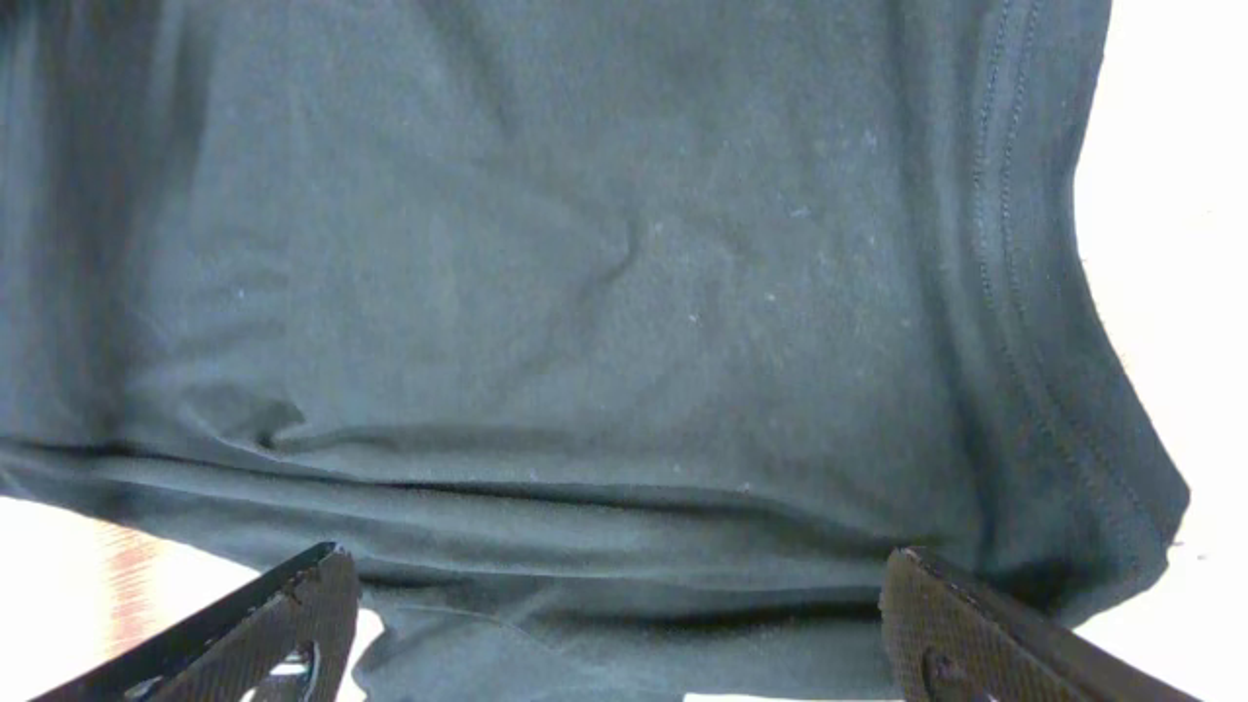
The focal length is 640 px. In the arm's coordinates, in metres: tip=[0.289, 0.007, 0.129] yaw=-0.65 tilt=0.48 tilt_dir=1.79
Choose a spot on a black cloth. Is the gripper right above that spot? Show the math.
Black cloth: at (560, 299)
Going straight down, the gripper lands at: (764, 401)
Offset right in the picture ≈ -0.081 m
Offset up in the picture ≈ 0.034 m
Picture right, in the arm's axes = (cos(yaw), sin(yaw)) = (cos(-0.65), sin(-0.65)) = (0.796, -0.605)
Picture up, in the arm's axes = (-sin(yaw), cos(yaw)) = (0.605, 0.796)
Move = offset right × picture right + offset up × picture up = -0.081 × (0.796, -0.605) + 0.034 × (0.605, 0.796) = (-0.044, 0.076) m
Goal = tip + move = (0.289, 0.007) + (-0.044, 0.076) = (0.245, 0.083) m
Distance to move = √((-0.044)² + 0.076²) = 0.088 m
Lined up (within 0.02 m)? 0.088 ≥ 0.02, so no
